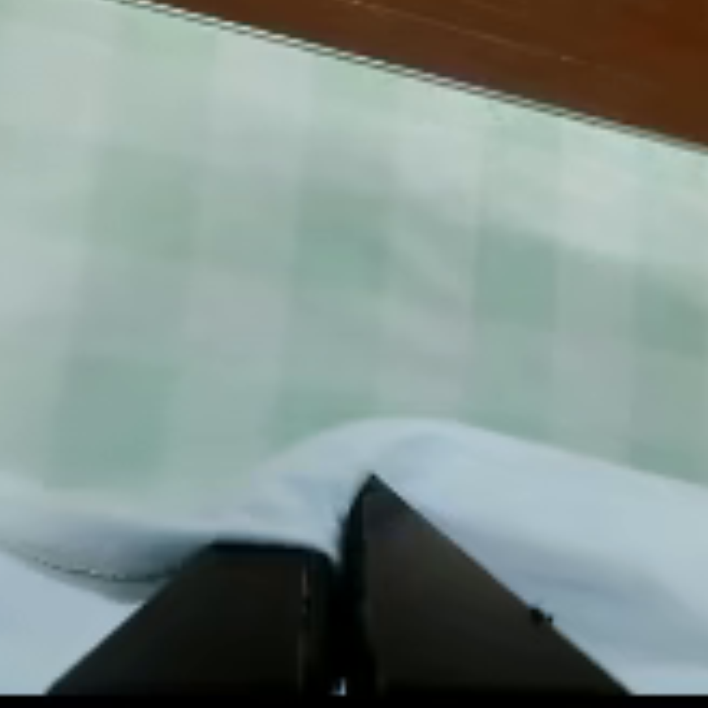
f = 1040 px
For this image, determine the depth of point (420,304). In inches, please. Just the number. 15.9
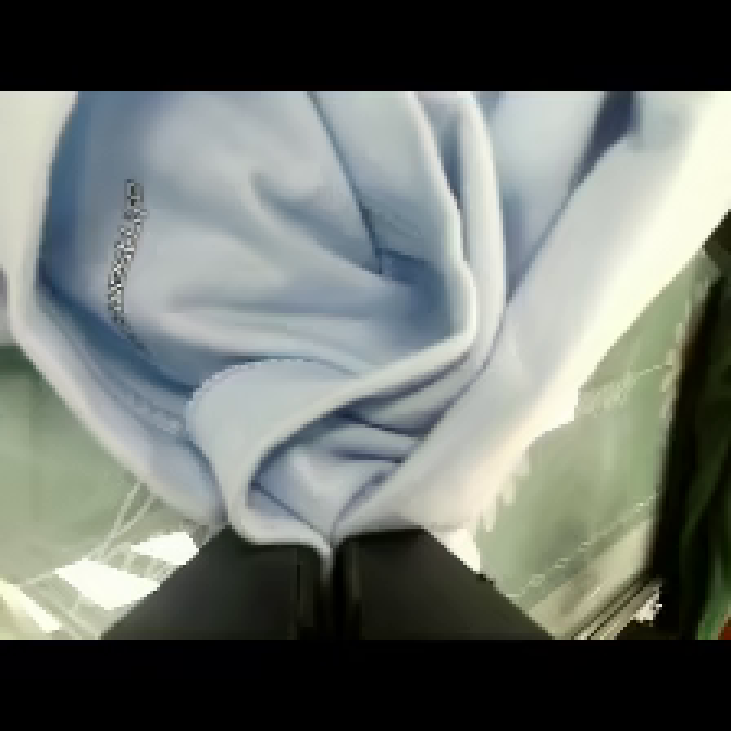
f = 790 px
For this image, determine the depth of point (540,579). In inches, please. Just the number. 18.2
